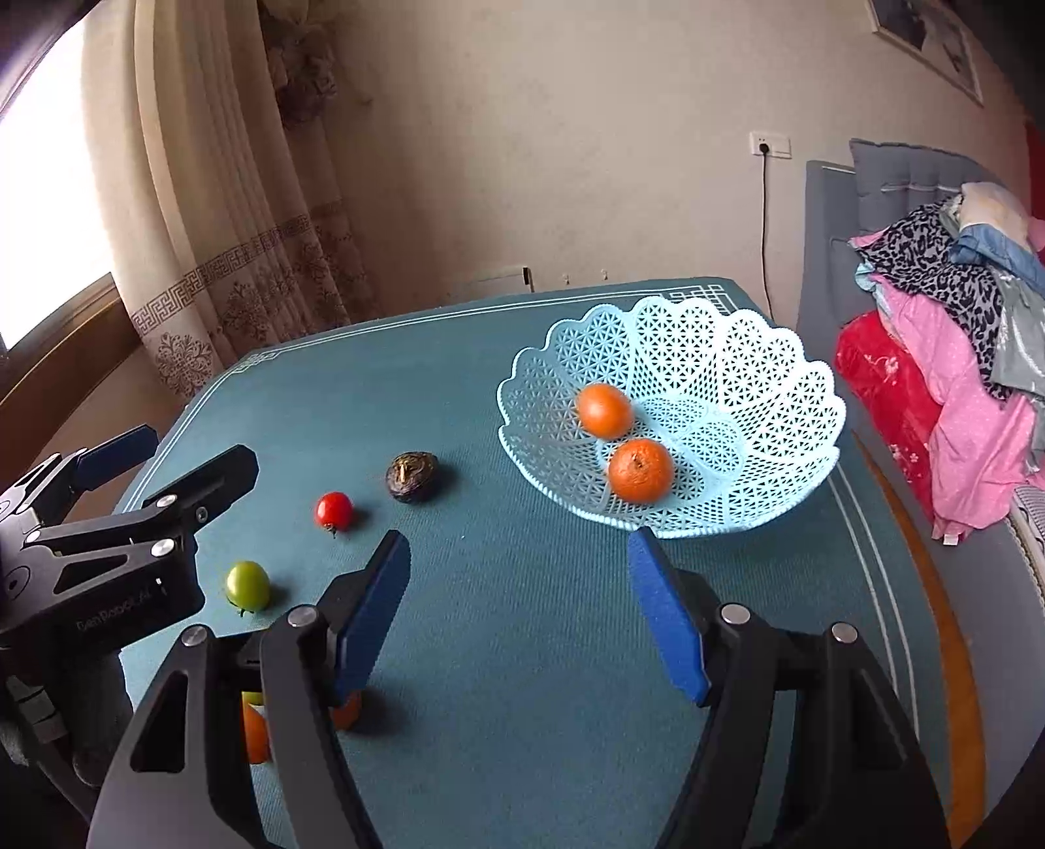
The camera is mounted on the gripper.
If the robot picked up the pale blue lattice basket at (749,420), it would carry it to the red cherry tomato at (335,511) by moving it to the left in the frame.
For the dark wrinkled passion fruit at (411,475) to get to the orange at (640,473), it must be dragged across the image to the right.
